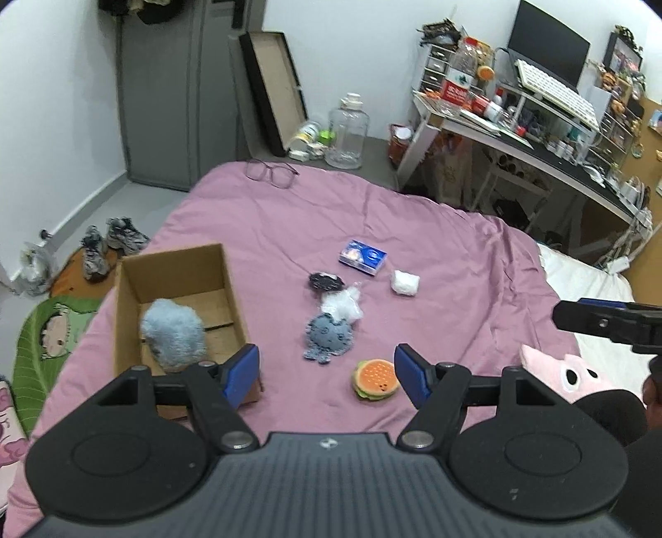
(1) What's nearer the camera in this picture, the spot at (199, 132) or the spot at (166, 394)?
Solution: spot at (166, 394)
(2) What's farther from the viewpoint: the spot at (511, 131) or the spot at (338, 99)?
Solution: spot at (338, 99)
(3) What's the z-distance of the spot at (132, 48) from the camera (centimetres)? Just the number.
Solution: 93.1
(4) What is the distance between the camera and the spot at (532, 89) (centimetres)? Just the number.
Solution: 66.6
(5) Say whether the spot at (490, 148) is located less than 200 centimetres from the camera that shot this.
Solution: yes
